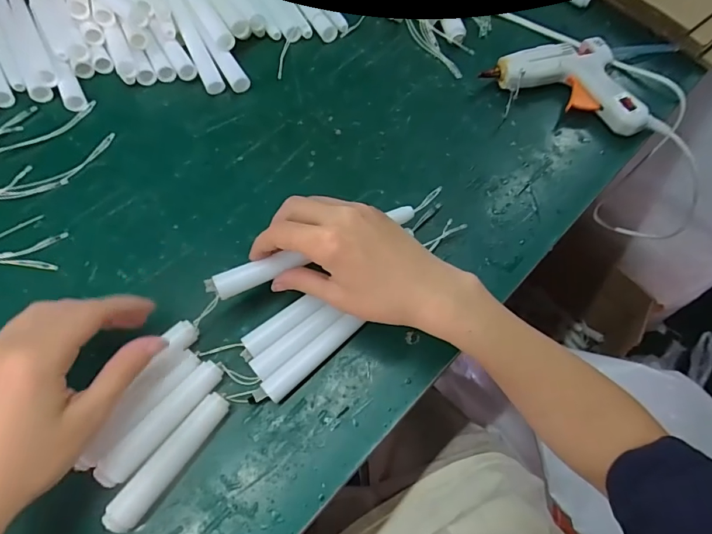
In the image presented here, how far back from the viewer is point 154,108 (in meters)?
0.416

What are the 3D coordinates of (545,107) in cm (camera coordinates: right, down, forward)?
(17.9, -14.9, 40.1)

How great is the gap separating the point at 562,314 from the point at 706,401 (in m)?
0.459

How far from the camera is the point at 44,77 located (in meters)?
0.410

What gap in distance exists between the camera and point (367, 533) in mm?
487

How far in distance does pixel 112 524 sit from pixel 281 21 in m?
0.425

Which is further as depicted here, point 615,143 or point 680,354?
point 680,354

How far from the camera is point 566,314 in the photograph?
1013 mm

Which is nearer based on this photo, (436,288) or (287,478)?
(436,288)

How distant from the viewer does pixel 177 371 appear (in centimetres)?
30.5

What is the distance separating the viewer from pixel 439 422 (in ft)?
1.763

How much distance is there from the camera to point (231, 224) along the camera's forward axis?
0.368 metres

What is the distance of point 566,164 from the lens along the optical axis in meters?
0.376

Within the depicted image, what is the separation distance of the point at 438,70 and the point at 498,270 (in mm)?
213

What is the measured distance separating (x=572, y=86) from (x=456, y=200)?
16.2cm

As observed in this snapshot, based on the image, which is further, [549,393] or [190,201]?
[190,201]

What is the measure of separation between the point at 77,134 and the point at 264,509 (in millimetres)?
348

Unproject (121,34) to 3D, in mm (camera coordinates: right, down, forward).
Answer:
(-211, -211, 419)

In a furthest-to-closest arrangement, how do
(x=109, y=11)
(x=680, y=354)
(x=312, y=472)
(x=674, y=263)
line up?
(x=680, y=354), (x=674, y=263), (x=109, y=11), (x=312, y=472)

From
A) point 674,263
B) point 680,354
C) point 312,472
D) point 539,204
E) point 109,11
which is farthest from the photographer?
point 680,354

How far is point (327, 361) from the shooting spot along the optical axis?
1.035 ft

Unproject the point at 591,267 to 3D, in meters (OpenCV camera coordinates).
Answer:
(0.529, 0.002, 0.951)

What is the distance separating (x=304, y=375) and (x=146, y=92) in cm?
30.4
